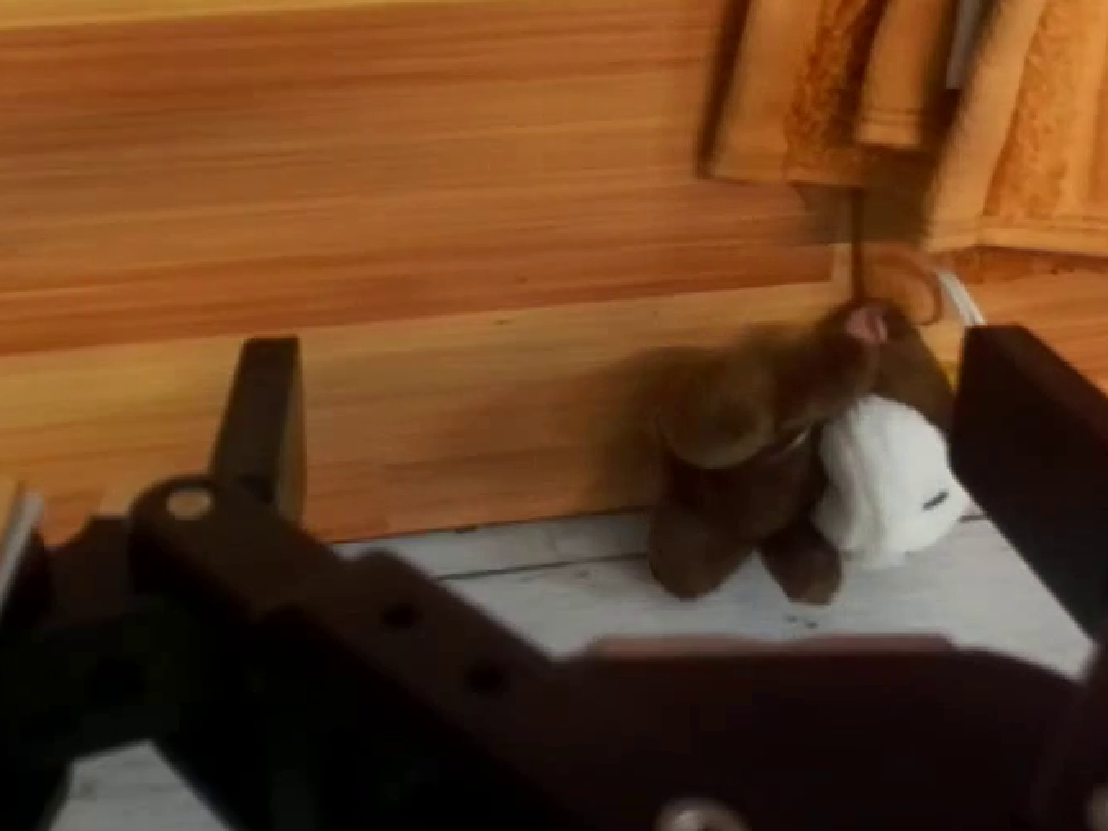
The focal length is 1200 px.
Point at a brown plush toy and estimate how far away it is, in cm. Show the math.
Position in the image: (746, 399)
Endpoints: (797, 331), (803, 600)
Span in the image = √((803 - 797)² + (600 - 331)²) = 269 px
Actual span ≈ 4.8 cm
Distance from the camera = focal length × actual span / span in the image = 1200 × 4.8 / 269 = 21.4 cm
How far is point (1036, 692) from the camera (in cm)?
9.0
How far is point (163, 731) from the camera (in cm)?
11.5
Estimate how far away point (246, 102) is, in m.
0.202
